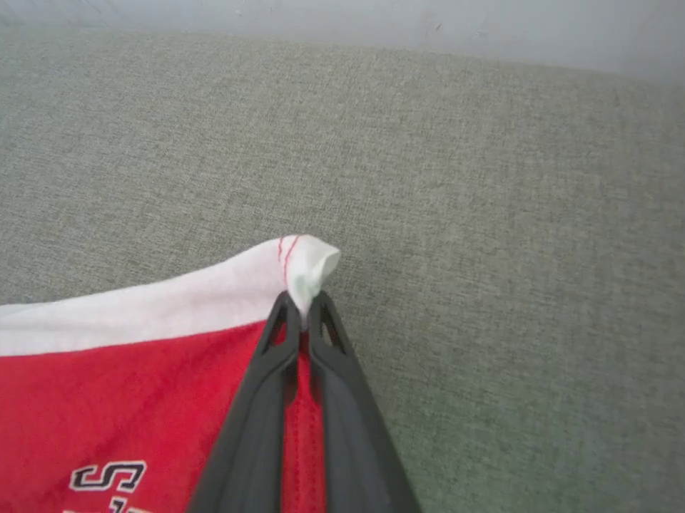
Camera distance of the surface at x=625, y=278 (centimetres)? About 11.8 centimetres.
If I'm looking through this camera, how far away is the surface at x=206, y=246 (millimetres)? I'd estimate 146 millimetres.
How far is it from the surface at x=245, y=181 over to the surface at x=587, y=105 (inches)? About 5.6 inches apart.
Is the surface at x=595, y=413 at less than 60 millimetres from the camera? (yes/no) No
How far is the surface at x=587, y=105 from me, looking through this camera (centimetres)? About 14.9 centimetres.
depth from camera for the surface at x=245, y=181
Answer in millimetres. The surface at x=245, y=181 sits about 158 millimetres away.
